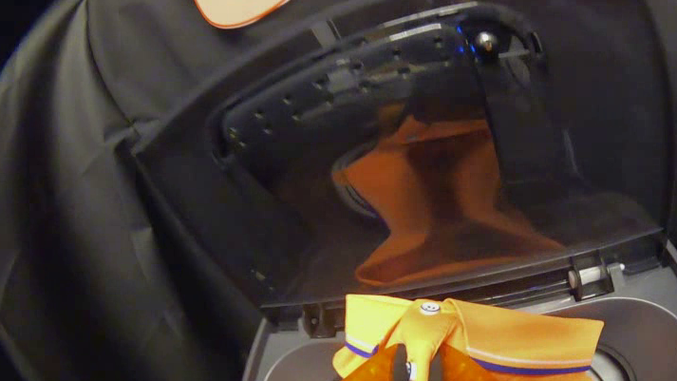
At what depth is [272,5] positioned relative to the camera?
1.488ft

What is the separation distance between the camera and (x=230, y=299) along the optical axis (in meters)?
0.740

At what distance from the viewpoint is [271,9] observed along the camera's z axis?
18.15 inches

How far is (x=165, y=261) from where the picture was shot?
1.998ft

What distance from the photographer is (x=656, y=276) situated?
122mm

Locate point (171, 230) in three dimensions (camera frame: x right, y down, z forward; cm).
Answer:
(-40.8, 9.3, 64.2)

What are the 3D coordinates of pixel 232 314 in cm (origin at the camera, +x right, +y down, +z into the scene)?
(-31.2, 36.5, 73.6)

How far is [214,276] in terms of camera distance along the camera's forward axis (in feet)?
2.346

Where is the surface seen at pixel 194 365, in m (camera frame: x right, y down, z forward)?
(-0.389, 0.450, 0.555)

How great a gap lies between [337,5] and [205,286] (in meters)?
0.757

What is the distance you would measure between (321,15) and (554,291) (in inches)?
21.99

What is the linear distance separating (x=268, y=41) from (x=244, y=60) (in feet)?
0.233

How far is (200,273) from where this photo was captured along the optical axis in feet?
2.272

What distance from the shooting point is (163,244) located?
61.6 cm

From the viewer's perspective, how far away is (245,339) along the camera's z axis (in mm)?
741
